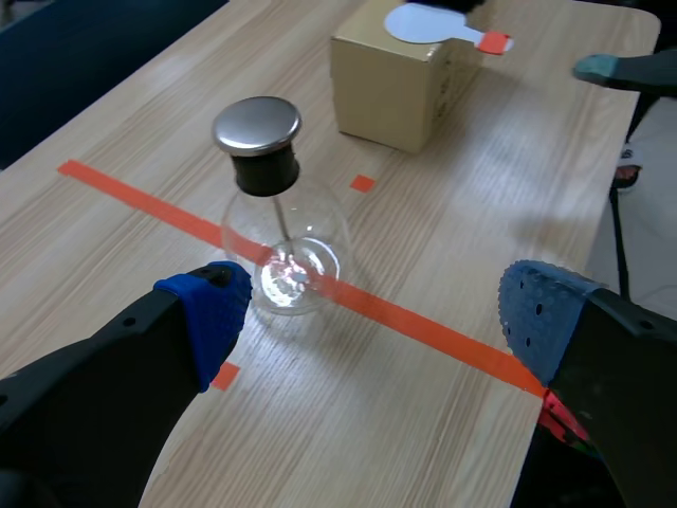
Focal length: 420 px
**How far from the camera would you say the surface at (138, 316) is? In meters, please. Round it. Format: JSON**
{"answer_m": 0.09}

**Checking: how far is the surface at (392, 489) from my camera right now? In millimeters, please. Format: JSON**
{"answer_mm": 257}

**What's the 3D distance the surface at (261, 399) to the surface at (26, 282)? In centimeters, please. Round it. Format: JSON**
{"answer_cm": 26}

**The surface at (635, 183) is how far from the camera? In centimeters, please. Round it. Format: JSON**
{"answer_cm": 125}

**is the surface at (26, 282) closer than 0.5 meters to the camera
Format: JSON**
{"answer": true}

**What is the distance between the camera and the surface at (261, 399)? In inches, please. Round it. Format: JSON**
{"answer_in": 12}

